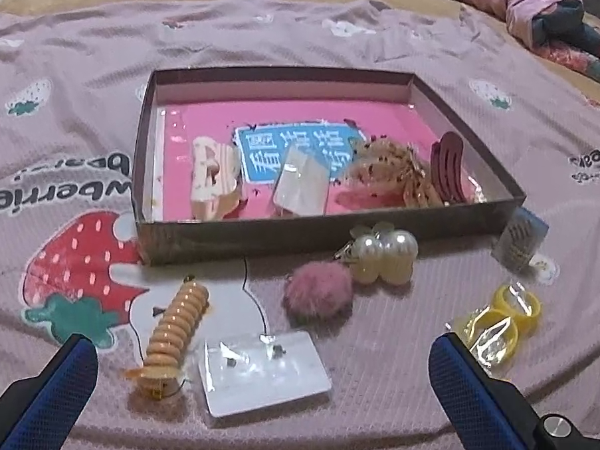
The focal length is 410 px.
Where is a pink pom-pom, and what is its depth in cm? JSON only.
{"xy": [318, 291], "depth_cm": 22.2}
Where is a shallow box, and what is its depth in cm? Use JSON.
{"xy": [174, 99], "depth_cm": 41.0}
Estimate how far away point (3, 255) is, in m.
0.253
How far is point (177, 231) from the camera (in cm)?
24.4
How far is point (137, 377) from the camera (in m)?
0.184
